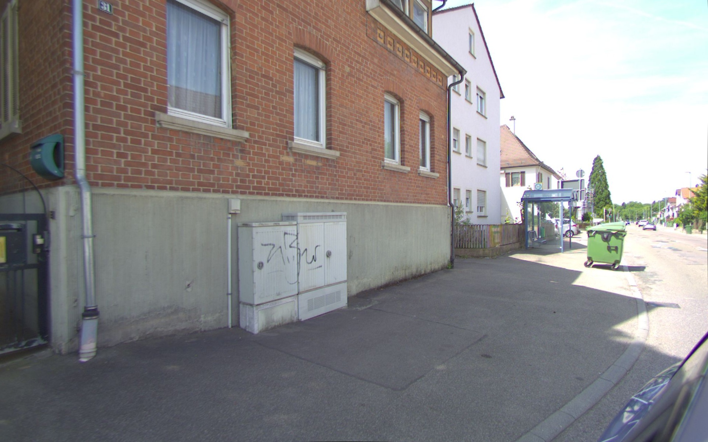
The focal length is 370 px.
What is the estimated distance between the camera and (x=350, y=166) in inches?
268

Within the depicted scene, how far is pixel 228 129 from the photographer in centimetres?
459

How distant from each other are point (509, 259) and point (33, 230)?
13.4 m

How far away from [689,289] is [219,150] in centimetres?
1023

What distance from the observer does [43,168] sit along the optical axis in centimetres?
330

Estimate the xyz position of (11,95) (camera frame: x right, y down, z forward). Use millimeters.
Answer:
(-4227, -1459, 4575)

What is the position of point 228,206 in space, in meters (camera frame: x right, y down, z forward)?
(-1.51, -0.12, 4.58)

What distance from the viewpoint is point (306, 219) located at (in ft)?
17.1

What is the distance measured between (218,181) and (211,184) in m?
0.11

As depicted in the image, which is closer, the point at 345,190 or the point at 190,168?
the point at 190,168

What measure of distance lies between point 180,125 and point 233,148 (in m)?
0.75

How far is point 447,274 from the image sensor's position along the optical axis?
9.34 m

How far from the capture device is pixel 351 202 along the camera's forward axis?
665 centimetres

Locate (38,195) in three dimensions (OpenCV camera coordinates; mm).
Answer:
(-3073, -206, 3615)

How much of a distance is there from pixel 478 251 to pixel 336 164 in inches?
359

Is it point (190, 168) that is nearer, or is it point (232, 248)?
point (190, 168)

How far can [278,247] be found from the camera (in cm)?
476

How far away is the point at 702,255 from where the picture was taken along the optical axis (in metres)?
14.7

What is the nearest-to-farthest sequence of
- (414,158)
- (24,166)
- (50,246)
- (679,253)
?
1. (50,246)
2. (24,166)
3. (414,158)
4. (679,253)

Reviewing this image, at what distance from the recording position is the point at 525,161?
36727 millimetres

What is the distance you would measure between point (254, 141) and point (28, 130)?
2.49 metres

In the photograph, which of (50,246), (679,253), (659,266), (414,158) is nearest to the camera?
(50,246)

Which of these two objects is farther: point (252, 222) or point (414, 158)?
point (414, 158)
